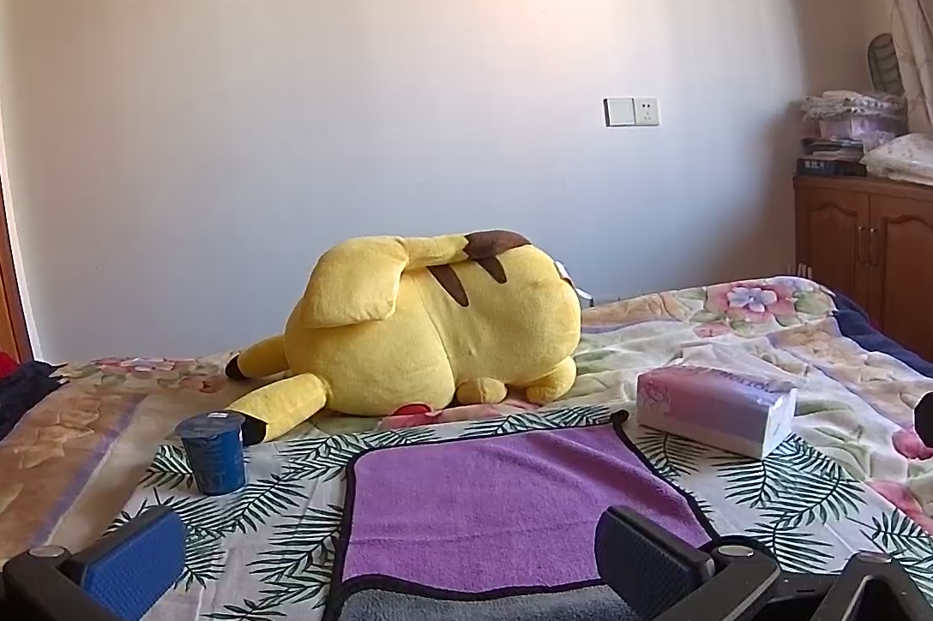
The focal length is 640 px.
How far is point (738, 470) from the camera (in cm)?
51.6
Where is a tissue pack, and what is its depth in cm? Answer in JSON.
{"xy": [715, 409], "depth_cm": 55.8}
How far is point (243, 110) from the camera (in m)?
1.651
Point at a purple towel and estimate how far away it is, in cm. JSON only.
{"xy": [501, 508], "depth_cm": 50.9}
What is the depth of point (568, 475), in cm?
54.4
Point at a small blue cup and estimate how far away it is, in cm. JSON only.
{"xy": [213, 452], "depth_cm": 57.2}
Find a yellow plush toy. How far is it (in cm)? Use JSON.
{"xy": [441, 328], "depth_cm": 78.8}
